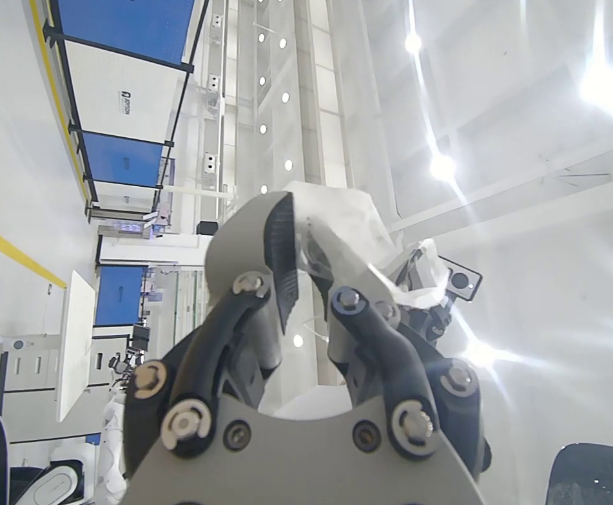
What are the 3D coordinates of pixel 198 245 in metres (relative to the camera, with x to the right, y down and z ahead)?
(-2.130, -0.144, 6.059)

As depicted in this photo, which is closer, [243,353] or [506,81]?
[243,353]

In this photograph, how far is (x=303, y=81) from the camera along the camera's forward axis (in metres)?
6.62

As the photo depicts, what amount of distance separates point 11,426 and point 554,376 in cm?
590.5

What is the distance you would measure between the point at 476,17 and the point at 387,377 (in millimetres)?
6378

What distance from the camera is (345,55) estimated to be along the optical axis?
6.35m

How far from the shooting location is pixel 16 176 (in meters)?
2.10

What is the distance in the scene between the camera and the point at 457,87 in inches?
187.33

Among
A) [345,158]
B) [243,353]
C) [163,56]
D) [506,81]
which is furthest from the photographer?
[345,158]

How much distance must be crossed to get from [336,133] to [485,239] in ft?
11.92

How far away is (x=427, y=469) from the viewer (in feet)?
0.20

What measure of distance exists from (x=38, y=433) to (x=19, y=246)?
143.7 cm

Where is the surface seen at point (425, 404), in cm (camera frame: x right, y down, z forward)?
(2.4, 3.1, 6.6)

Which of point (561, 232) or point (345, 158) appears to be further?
point (345, 158)

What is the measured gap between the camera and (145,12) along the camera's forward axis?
1999mm

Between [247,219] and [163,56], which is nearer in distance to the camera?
[247,219]

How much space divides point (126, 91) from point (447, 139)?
183.32 inches

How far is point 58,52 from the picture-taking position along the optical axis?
2.25 metres

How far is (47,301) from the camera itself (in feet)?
10.61

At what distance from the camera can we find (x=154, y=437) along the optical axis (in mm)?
67

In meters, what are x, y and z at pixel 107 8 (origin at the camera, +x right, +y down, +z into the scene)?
(-1.445, -1.743, 1.942)

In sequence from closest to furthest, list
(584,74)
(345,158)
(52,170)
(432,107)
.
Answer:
(52,170), (584,74), (432,107), (345,158)

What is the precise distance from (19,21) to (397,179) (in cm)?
537.8
